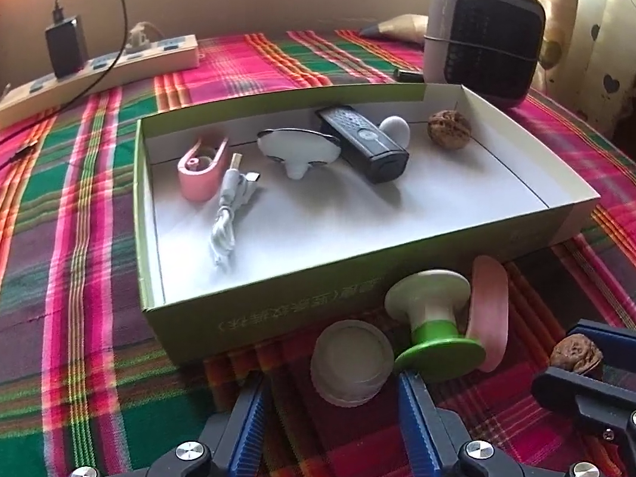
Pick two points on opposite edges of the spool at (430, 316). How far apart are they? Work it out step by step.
True size: about 3.9 cm
Endpoints: (420, 272), (445, 379)
Apparent size = sqrt((445 - 420)^2 + (379 - 272)^2) = 110 px
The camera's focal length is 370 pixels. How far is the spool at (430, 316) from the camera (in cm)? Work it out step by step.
Distance = focal length * true size / apparent size = 370 * 3.9 / 110 = 13.1 cm
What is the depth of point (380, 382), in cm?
11.6
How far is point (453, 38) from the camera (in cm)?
25.7
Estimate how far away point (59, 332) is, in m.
0.129
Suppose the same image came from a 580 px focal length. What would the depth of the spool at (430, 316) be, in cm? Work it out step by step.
Distance = focal length * true size / apparent size = 580 * 3.9 / 110 = 20.6 cm
